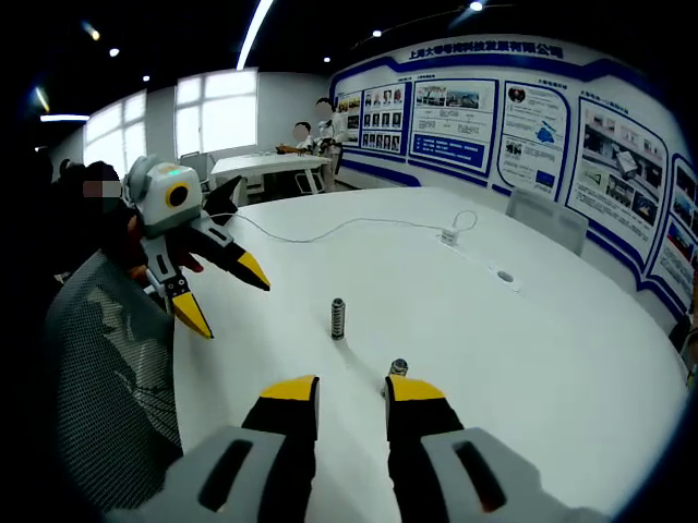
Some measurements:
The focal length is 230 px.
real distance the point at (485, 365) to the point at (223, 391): 313 mm.
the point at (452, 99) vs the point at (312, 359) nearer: The point at (312, 359).
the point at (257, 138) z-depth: 3658 mm.
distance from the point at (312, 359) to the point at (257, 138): 4653 mm.
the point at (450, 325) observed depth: 303 mm.
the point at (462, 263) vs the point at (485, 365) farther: The point at (462, 263).
